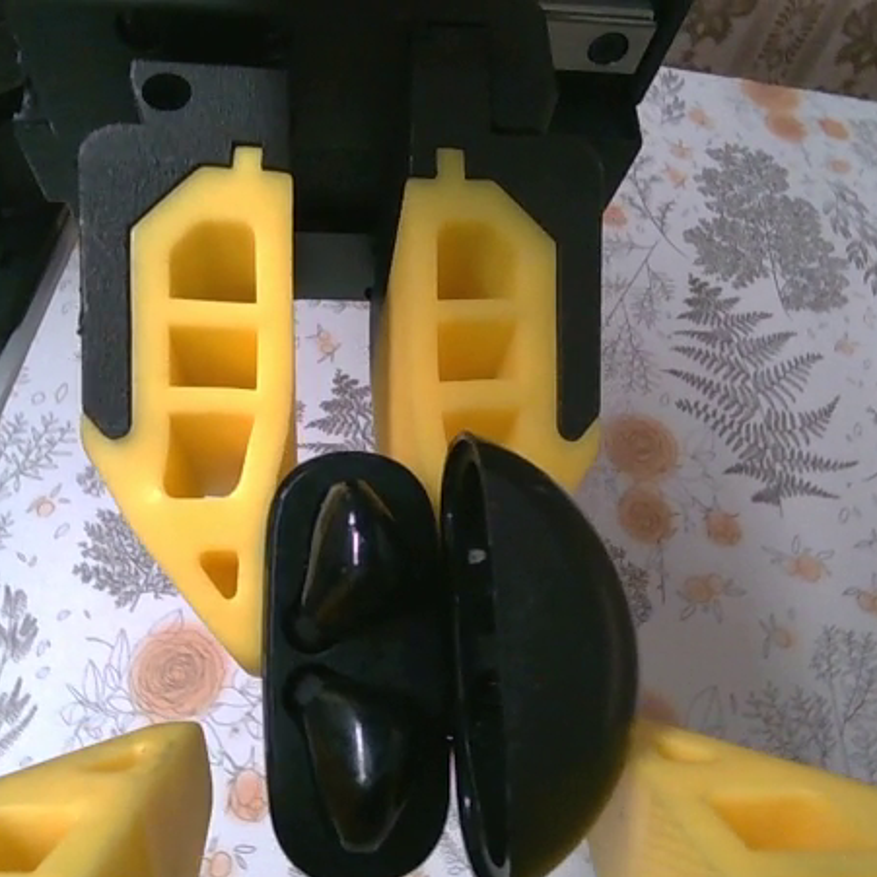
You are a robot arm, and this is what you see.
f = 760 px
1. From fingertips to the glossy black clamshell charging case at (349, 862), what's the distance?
15 mm
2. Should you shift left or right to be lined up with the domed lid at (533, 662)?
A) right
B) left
A
